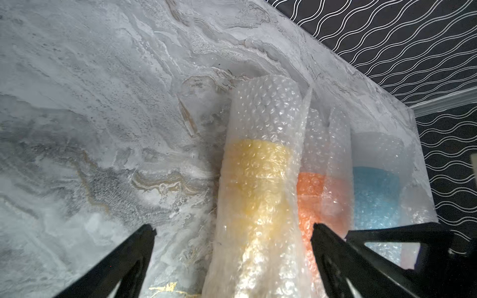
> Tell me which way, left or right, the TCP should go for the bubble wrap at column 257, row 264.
right
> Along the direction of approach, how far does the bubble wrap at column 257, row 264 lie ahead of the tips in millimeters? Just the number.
25
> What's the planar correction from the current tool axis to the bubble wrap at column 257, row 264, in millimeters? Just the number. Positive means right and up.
19, -70
